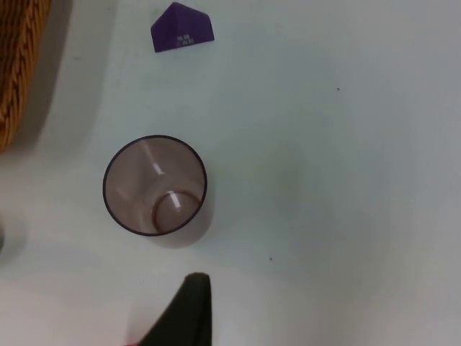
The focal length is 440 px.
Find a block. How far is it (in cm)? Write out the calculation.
Location: (184, 29)
Edges: (151, 30), (209, 18)
Size in pixels = sqrt((209 - 151)^2 + (30 - 18)^2) = 59 px
Real size: about 5.9 cm
Distance = focal length * real size / size in pixels = 440 * 5.9 / 59 = 44.0 cm
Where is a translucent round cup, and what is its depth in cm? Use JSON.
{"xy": [155, 184], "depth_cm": 37.9}
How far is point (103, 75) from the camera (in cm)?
43.0
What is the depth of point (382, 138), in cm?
40.3
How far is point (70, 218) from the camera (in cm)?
39.0
